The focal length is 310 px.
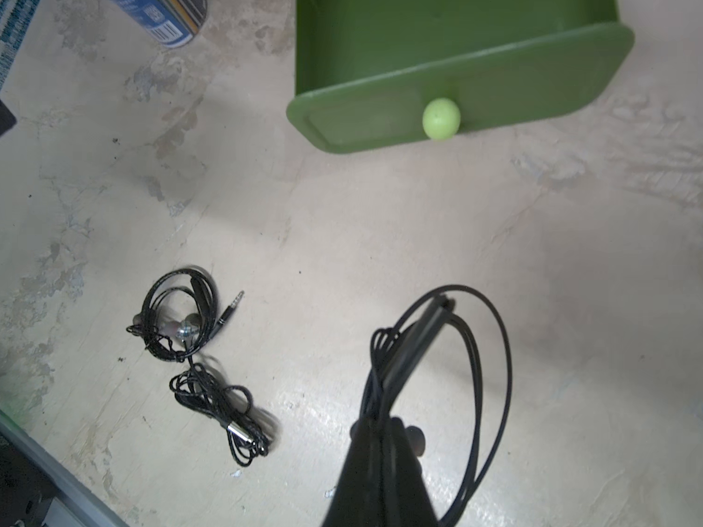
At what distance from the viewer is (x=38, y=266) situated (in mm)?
378

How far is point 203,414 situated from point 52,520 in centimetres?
19.7

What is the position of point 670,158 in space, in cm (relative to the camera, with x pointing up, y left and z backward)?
(6.3, -20.4, -18.2)

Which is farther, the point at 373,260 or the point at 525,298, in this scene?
the point at 373,260

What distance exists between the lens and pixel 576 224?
0.20 meters

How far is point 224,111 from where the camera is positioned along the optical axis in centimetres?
31.9

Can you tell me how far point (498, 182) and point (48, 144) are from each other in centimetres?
50.8

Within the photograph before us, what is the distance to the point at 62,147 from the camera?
39.7 cm

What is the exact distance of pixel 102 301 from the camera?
0.34 m

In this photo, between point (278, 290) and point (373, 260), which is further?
point (278, 290)

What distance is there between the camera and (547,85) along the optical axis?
17.8 centimetres

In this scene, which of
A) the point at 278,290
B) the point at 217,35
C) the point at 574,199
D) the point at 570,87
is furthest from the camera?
the point at 217,35

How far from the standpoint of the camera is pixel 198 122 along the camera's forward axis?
328mm

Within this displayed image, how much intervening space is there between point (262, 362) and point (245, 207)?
12.7cm

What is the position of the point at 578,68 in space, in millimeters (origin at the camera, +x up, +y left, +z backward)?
(103, -129, -165)

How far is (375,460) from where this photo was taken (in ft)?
0.26

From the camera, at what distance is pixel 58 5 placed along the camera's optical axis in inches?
17.55

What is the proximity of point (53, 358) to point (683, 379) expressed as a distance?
0.53 meters

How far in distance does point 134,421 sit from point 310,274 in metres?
0.20

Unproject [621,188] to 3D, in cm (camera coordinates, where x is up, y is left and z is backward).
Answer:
(4.6, -17.7, -18.9)

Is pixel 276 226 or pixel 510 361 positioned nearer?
pixel 510 361

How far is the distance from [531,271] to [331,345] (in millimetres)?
153

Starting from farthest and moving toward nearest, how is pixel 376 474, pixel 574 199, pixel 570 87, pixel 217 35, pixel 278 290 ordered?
pixel 217 35
pixel 278 290
pixel 574 199
pixel 570 87
pixel 376 474
